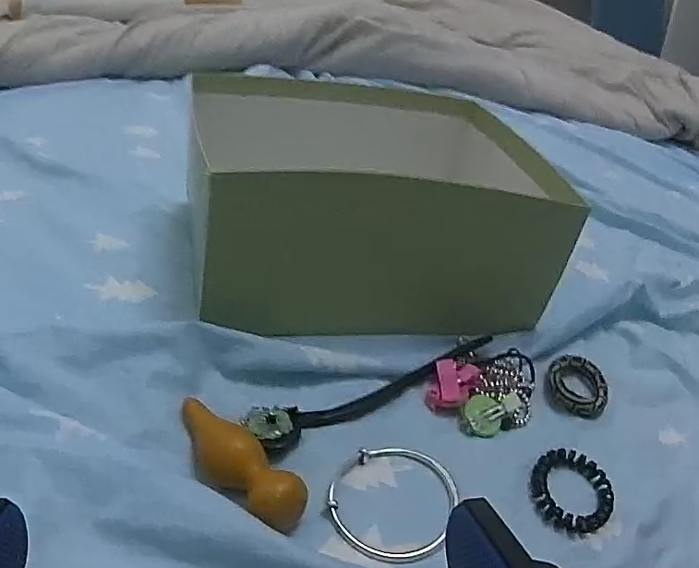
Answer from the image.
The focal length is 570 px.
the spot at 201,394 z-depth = 0.294m.
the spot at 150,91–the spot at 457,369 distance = 0.566m.
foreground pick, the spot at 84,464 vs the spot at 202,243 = The spot at 84,464.
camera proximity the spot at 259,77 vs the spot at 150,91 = The spot at 259,77.
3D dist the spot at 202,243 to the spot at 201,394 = 0.082m.
